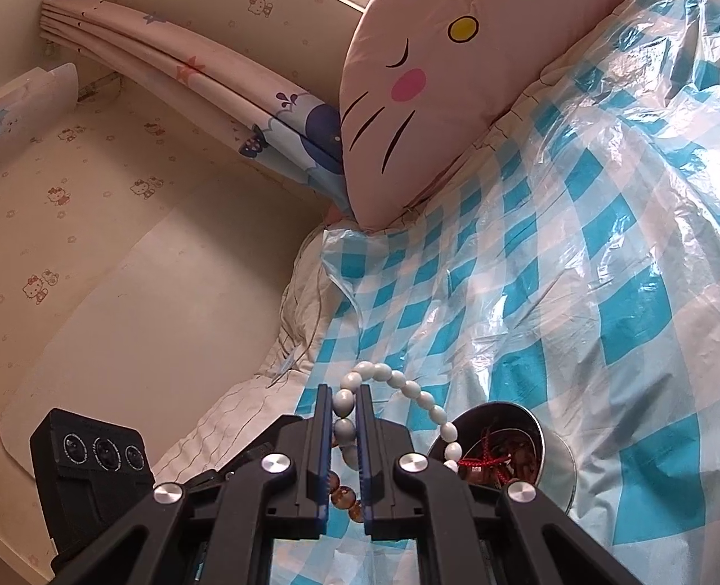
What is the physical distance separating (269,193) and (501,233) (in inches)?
41.45

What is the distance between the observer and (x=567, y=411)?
0.622 feet

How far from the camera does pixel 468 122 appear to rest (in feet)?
2.24

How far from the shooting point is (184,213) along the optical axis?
1063 mm

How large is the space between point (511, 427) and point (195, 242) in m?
1.08

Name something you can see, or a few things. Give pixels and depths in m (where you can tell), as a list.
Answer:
- small round metal bowl (539,431): 0.163 m
- white oval-bead bracelet (401,385)

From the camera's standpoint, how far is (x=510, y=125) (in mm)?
598

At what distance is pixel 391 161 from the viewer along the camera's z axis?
2.590 ft

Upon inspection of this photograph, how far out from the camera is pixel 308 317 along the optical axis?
0.81 m

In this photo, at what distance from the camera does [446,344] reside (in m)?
0.39

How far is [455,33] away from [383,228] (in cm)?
54.1

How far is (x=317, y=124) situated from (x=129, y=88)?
1.02m

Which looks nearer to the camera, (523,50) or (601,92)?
(601,92)

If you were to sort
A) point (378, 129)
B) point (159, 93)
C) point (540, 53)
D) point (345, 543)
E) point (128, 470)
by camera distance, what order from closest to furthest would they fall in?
1. point (128, 470)
2. point (345, 543)
3. point (540, 53)
4. point (378, 129)
5. point (159, 93)

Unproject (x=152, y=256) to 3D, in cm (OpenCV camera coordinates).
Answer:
(-64.2, -12.1, 93.4)

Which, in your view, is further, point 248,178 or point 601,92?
point 248,178

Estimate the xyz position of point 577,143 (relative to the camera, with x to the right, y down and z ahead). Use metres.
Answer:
(0.280, -0.194, 0.352)

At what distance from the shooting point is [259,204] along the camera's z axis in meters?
1.24
